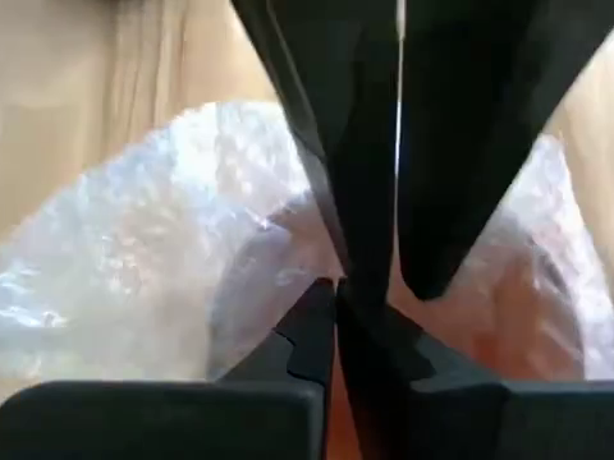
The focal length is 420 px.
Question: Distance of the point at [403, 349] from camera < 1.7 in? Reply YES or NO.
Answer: NO

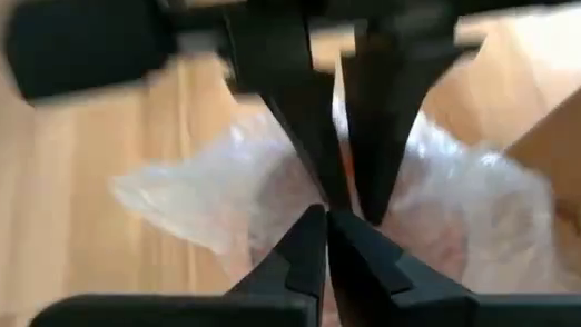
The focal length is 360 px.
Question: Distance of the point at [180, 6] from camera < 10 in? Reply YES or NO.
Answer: YES

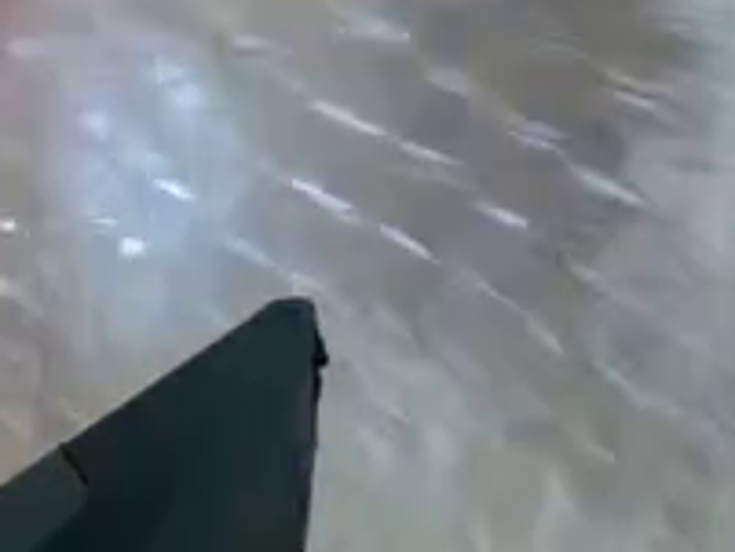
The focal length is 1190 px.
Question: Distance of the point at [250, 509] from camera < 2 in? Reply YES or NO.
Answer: NO

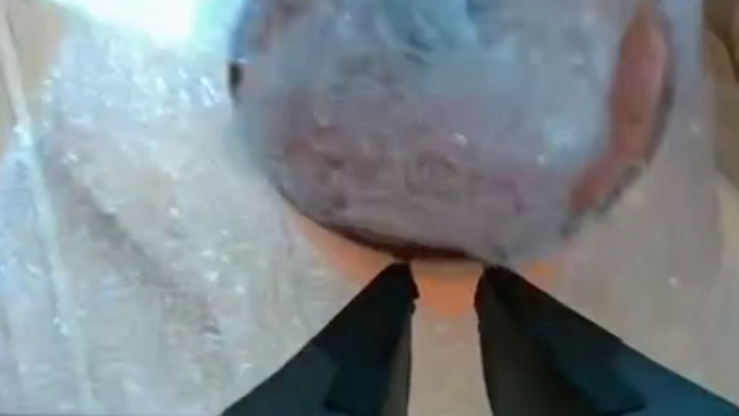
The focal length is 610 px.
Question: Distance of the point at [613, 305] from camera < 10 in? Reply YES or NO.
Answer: YES

